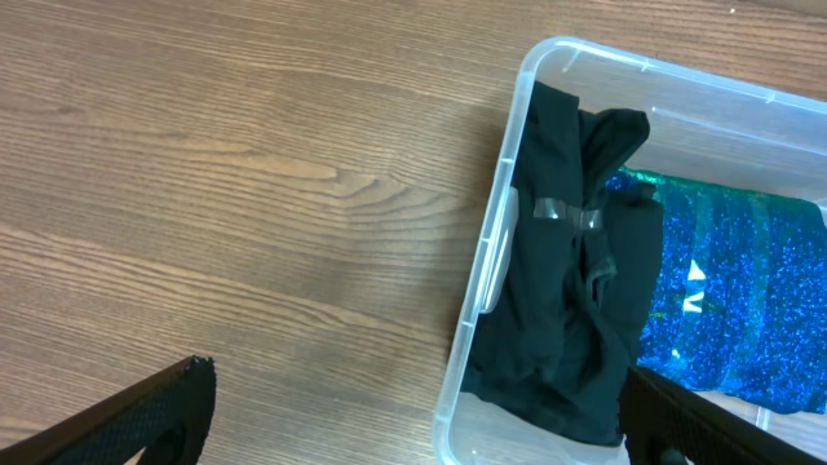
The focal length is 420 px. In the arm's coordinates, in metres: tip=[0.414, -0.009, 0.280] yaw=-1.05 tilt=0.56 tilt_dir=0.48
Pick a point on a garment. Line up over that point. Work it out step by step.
Garment: at (556, 348)
Going straight down, the gripper lands at: (406, 305)
Gap right in the picture ≈ 0.093 m
Gap up in the picture ≈ -0.019 m
Picture right, in the arm's axes = (cos(yaw), sin(yaw)) = (cos(-1.05), sin(-1.05)) = (0.498, -0.867)
Picture up, in the arm's axes = (-sin(yaw), cos(yaw)) = (0.867, 0.498)
Move = gap right · picture right + gap up · picture up = 0.093 · (0.498, -0.867) + (-0.019) · (0.867, 0.498) = (0.030, -0.090) m
Goal = tip + move = (0.414, -0.009) + (0.030, -0.090) = (0.444, -0.099) m
Distance to move = √(0.030² + (-0.090)²) = 0.095 m
Lined up before the move (within 0.02 m)? 0.095 ≥ 0.02, so no
